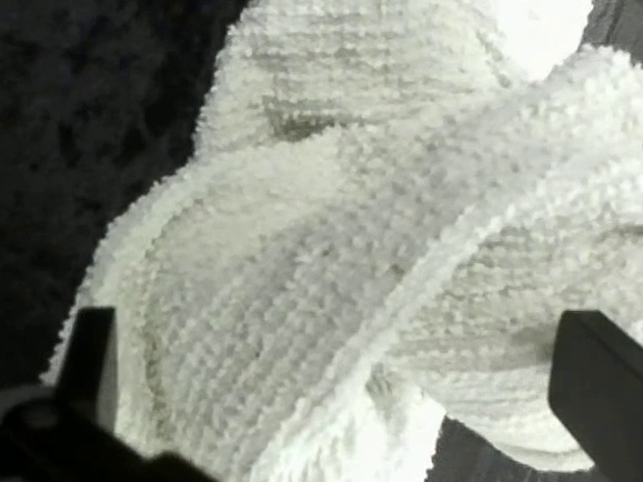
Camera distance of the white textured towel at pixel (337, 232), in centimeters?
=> I'd say 17.6 cm.
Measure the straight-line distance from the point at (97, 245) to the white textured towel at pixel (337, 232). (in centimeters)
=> Somewhere around 6.5 cm.
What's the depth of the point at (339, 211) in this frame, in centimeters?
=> 18.1 cm.
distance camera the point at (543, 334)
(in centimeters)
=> The point at (543, 334) sits about 17.7 cm away.
